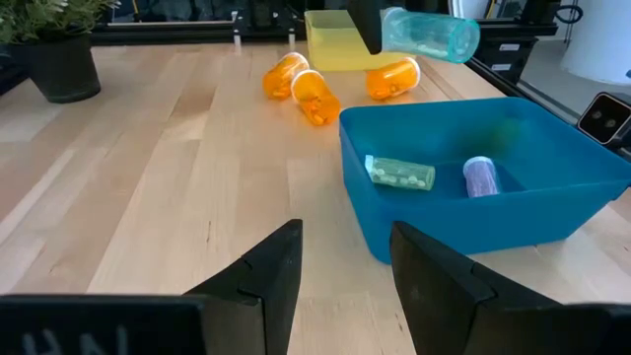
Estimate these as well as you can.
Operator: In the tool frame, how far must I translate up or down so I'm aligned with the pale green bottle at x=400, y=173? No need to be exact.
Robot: Shift 4 centimetres down.
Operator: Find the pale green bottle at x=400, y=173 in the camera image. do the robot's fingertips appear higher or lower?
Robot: The robot's fingertips are lower in the camera image.
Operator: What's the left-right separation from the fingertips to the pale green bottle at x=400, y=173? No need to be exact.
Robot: About 6 centimetres right.
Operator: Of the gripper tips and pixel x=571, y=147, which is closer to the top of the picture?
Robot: Pixel x=571, y=147 is nearer the top of the picture than the gripper tips.
